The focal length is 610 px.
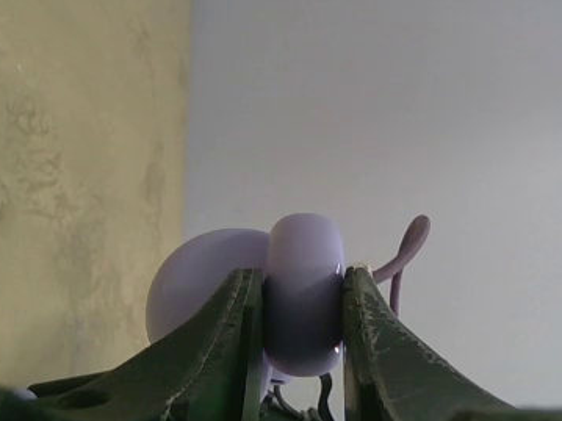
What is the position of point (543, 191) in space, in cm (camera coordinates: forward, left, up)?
(80.8, -36.1, 2.5)

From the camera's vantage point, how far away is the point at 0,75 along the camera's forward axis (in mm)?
312

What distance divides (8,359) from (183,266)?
0.21 meters

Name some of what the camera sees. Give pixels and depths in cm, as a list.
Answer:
- charging case (304, 243): 14.6 cm

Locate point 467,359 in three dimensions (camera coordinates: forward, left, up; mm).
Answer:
(794, -246, -196)

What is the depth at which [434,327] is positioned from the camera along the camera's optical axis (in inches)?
31.36

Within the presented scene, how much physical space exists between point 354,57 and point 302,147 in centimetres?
14.7

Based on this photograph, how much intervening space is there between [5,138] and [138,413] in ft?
0.94

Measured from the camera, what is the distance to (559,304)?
2.623 feet

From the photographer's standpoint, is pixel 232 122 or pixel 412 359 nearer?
pixel 412 359

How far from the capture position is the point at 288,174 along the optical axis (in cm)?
81.2

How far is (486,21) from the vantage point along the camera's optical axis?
82.5 cm

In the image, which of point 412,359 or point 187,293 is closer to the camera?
point 412,359

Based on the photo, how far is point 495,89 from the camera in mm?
818

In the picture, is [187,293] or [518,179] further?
[518,179]

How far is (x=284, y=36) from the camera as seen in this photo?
83.0cm

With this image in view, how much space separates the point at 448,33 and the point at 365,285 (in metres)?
0.78

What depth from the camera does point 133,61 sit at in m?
0.55
